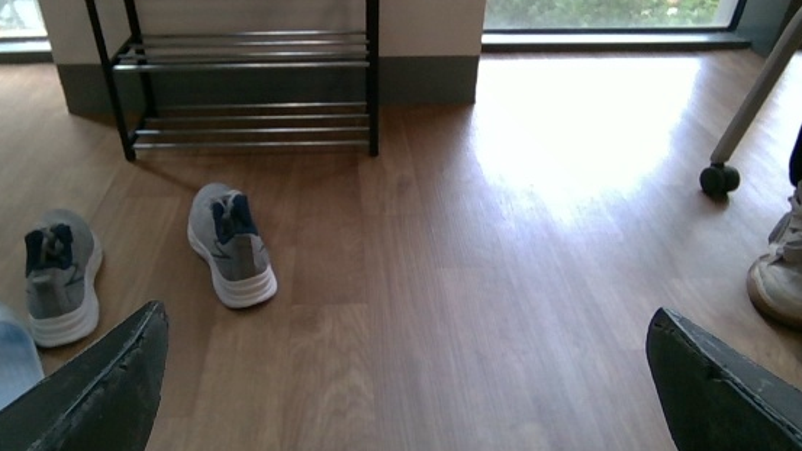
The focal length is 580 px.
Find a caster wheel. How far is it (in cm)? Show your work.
Position in the image: (720, 181)
Edge pixels: (719, 163), (719, 199)
Size in the image = 199 - 163 = 36 px
Real size ~ 6.6 cm
Depth = focal length * real size / size in the image = 580 * 6.6 / 36 = 106.3 cm
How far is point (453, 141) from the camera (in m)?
1.194
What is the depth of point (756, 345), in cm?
75.8
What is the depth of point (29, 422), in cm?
6.9
